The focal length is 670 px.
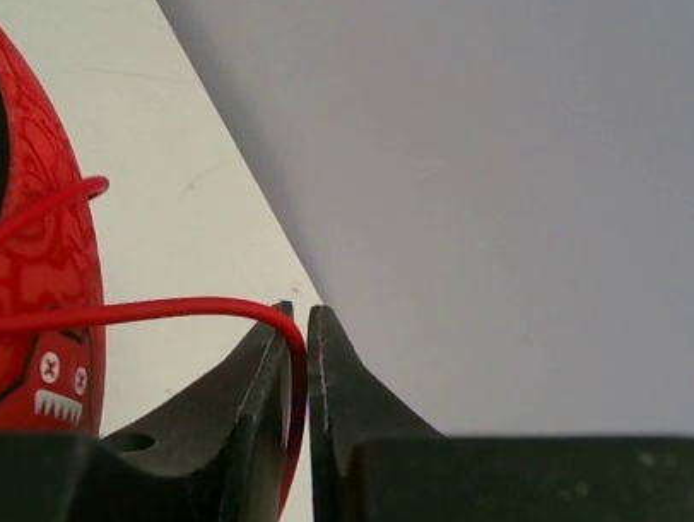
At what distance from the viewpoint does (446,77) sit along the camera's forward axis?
46.8 centimetres

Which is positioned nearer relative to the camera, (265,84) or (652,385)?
(652,385)

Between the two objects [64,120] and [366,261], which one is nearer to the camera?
[64,120]

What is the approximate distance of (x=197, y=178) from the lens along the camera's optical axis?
1.819ft

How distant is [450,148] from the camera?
19.38 inches

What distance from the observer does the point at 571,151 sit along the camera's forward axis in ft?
1.460

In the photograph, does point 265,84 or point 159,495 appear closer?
point 159,495

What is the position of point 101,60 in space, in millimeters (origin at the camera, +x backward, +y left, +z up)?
(-513, 192, 156)

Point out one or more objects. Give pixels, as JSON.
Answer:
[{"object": "cord", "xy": [158, 310]}]

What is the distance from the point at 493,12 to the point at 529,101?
2.45 inches

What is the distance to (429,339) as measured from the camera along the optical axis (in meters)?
0.589

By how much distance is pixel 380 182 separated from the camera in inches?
21.30

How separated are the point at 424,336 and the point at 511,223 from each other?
0.473ft

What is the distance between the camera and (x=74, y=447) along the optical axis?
0.111ft

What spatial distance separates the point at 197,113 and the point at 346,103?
0.443 feet

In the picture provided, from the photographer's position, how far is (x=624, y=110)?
41.5 cm

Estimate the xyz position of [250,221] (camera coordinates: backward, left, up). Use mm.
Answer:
(-587, 85, 35)

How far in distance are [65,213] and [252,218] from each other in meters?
0.468
